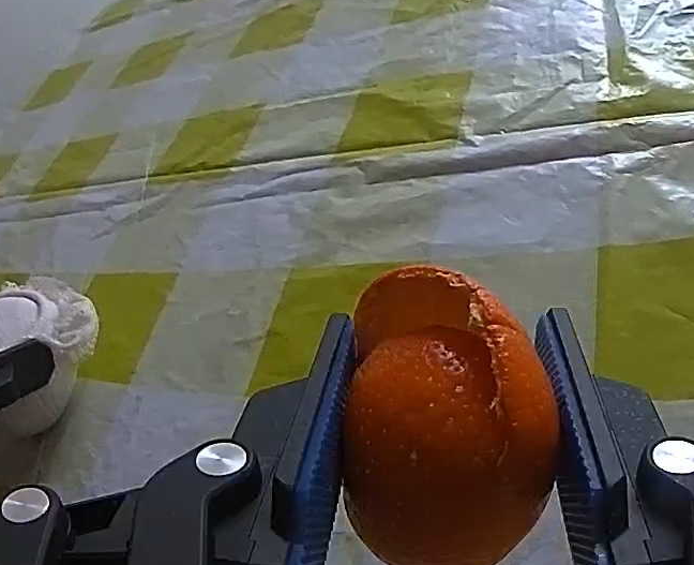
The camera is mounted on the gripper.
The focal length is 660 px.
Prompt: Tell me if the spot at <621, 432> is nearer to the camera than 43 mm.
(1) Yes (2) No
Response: 2

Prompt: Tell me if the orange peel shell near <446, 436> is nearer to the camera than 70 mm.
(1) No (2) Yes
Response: 1

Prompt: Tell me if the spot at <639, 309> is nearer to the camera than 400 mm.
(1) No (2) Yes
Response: 2

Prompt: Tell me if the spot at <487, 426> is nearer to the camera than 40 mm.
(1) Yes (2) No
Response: 2

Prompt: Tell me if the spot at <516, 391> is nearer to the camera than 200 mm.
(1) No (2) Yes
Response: 2

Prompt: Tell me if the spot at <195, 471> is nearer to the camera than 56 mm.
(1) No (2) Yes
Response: 1

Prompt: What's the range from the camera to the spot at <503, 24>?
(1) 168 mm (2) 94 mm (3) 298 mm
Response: 3

